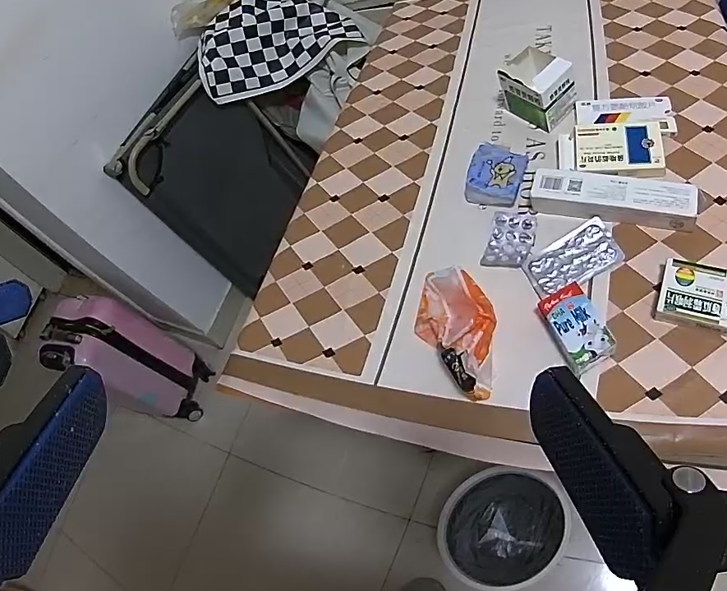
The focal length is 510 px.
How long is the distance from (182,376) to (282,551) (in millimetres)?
657

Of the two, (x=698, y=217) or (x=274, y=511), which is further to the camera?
(x=274, y=511)

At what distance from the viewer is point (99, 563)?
1.43 m

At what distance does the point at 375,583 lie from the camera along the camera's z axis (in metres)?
1.17

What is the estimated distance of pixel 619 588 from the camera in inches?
37.72

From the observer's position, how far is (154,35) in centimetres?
123.4

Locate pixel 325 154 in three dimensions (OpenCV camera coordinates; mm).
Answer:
(-66, -249, 872)

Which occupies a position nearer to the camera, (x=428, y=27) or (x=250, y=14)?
(x=428, y=27)

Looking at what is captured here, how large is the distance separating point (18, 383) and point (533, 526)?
7.712 ft

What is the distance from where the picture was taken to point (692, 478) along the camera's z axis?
2.99 inches

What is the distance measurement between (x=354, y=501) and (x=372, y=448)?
6.21 inches

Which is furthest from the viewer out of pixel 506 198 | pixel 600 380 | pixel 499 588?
pixel 499 588

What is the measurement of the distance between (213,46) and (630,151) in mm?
1169

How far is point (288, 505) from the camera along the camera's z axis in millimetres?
1346

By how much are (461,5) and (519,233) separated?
24.30 inches

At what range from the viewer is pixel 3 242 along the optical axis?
200.1 cm

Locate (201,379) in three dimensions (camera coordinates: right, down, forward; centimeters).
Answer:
(-54.6, 29.7, 165.5)

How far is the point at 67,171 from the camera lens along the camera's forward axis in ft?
3.72

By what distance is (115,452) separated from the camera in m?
1.62

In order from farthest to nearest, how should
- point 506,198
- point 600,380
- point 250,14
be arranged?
point 250,14 > point 506,198 > point 600,380

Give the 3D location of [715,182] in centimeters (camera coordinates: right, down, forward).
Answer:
(47.8, -13.0, 54.6)

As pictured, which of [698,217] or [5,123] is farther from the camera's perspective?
[5,123]

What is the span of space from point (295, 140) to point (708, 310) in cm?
125.5
